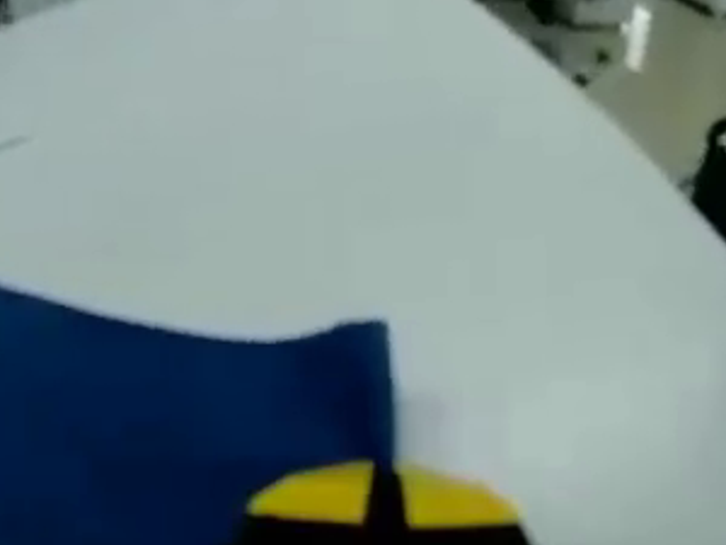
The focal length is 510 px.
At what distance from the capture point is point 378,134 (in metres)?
0.27

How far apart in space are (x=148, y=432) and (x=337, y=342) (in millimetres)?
72

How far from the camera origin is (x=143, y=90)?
358 millimetres

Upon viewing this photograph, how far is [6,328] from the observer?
193mm

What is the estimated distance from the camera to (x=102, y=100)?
361mm

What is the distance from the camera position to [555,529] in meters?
0.13

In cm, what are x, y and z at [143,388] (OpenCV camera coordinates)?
(-7.8, 4.3, 16.7)

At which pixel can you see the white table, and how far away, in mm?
(303, 136), 278 mm

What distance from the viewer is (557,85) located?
0.952 ft

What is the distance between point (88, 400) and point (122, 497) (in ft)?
0.15

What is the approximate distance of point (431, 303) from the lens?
0.19 m

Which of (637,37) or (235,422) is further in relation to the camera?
(637,37)

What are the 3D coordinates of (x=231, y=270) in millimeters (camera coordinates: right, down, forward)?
(-57, 0, 215)

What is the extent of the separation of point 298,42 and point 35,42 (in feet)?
1.52

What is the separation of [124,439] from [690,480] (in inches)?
7.28

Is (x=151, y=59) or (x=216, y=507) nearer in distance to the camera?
(x=216, y=507)

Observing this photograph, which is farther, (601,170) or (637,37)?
(637,37)

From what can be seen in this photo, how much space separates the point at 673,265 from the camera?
18.5cm
